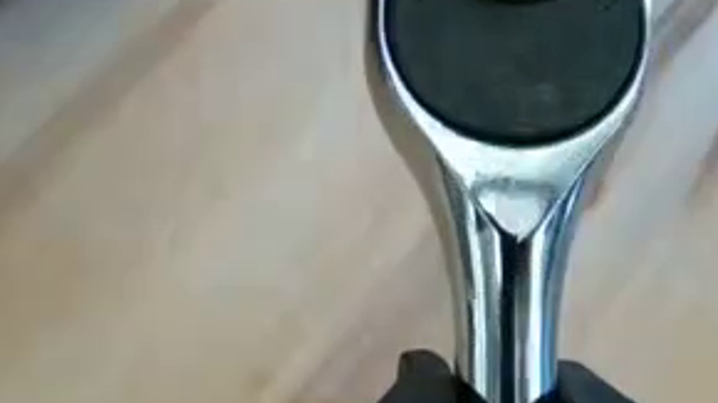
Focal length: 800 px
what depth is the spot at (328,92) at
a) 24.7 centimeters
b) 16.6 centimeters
a
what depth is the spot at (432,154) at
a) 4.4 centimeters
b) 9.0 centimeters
b
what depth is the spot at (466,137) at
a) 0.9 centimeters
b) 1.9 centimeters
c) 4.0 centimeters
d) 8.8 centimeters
d
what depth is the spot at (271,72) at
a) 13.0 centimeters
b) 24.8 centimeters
b
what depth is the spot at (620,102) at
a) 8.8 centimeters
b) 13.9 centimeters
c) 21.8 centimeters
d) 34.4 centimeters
a
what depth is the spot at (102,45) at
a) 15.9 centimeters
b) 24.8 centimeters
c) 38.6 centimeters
b
